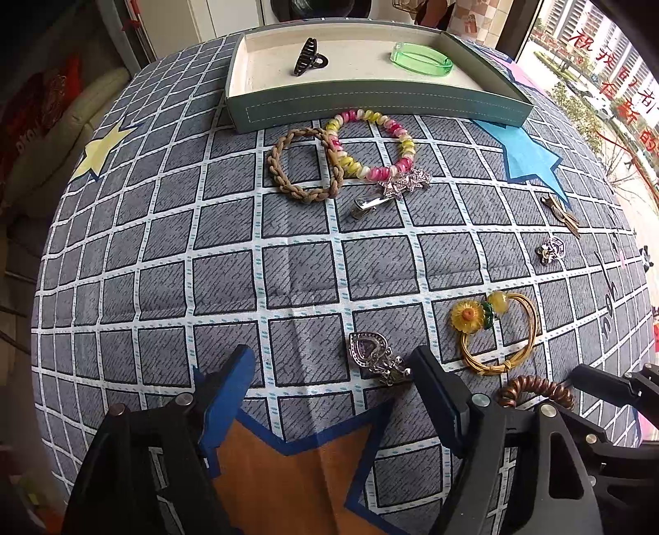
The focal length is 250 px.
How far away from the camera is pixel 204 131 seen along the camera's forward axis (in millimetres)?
169

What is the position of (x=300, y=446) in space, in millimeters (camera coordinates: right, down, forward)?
(-16, 82, 106)

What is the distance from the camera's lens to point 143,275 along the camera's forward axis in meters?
0.130

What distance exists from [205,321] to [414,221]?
0.429 feet

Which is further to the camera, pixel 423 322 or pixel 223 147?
pixel 223 147

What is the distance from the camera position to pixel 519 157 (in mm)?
166

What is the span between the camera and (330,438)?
10.8cm

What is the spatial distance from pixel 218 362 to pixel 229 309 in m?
0.029

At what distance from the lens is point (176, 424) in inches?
2.29

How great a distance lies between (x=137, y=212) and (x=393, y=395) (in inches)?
8.29

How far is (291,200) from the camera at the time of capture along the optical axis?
0.147 metres

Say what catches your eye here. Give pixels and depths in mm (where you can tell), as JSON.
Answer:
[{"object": "tray", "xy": [370, 105], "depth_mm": 160}, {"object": "black clip", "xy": [309, 57]}, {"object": "heart clip", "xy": [372, 356], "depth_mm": 117}]

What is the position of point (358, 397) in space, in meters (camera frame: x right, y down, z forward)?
(0.013, 0.056, 0.114)

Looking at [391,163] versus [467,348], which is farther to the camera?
[391,163]

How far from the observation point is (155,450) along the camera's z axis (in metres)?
0.099

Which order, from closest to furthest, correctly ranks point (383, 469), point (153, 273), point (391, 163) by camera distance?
point (383, 469)
point (153, 273)
point (391, 163)

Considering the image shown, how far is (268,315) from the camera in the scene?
125 millimetres

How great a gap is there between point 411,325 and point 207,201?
14.5cm
